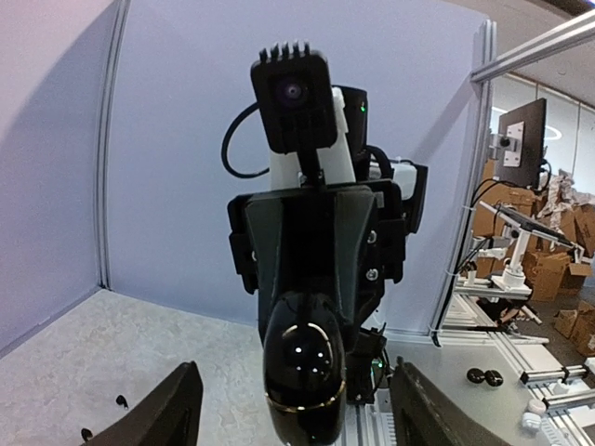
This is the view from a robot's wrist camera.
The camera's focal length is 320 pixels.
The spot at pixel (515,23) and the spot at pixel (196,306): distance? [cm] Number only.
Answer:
390.9
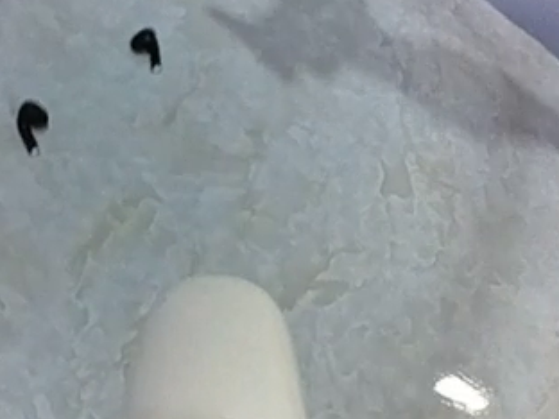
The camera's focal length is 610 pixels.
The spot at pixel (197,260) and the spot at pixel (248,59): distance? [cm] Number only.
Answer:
16.7
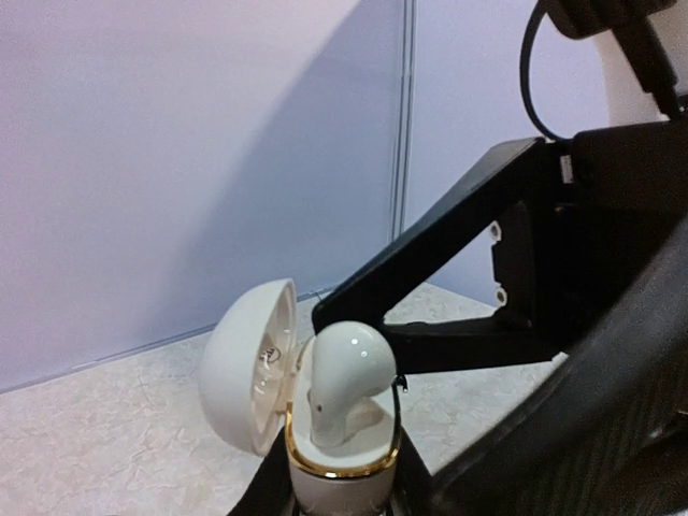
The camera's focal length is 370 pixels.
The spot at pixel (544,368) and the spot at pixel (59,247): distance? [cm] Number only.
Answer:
80.3
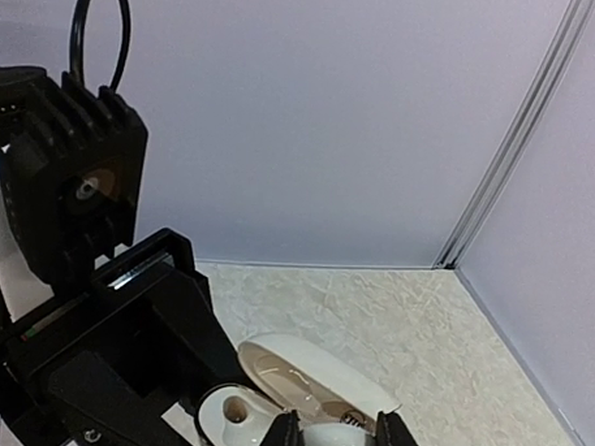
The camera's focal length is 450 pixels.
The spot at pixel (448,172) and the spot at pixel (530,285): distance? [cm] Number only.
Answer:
24.0
